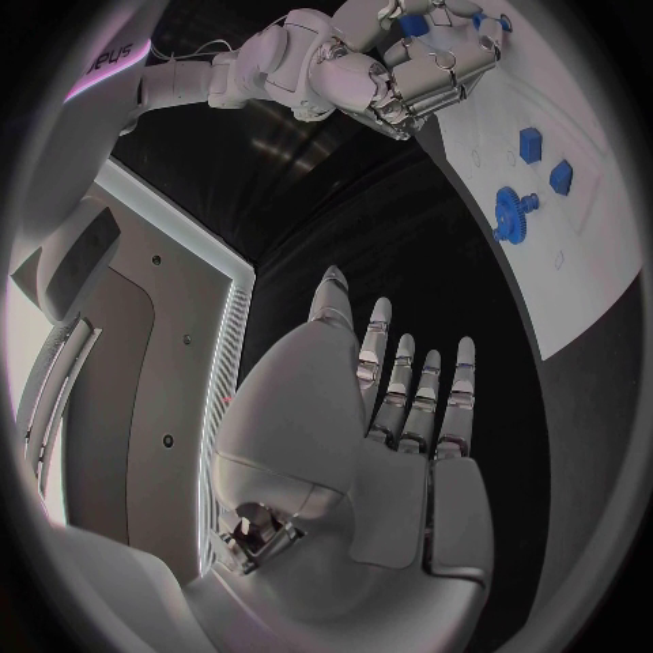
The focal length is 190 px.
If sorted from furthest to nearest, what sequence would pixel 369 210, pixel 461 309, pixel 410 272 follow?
pixel 369 210, pixel 410 272, pixel 461 309

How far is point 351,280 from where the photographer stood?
853 millimetres

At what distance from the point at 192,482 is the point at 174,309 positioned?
109.9 cm

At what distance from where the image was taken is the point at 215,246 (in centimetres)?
140.8

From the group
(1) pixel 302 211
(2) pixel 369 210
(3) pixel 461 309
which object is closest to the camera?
(3) pixel 461 309

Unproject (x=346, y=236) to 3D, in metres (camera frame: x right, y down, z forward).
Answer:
(0.103, -0.391, 0.943)

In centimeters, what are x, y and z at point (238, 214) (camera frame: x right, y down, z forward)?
(-68.3, -69.7, 123.0)

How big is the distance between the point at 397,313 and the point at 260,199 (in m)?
1.10

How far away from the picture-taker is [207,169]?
35.68 inches

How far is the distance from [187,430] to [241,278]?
3.793 ft

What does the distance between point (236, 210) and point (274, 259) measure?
44.5 cm

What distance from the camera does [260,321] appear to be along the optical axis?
1372 millimetres

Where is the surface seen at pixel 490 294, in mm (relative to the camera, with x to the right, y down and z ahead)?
(533, -84, 455)

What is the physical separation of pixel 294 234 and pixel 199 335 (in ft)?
3.25

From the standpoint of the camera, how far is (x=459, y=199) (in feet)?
1.86

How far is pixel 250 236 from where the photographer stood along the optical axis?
4.651ft

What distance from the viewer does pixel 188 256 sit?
1.23 m

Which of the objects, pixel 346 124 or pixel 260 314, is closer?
pixel 346 124

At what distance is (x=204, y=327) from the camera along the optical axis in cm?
130.4

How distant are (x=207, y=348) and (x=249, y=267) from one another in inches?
29.05

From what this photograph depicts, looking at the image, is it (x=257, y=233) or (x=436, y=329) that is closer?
(x=436, y=329)

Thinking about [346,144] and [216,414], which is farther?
[216,414]

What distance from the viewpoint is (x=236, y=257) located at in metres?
1.56
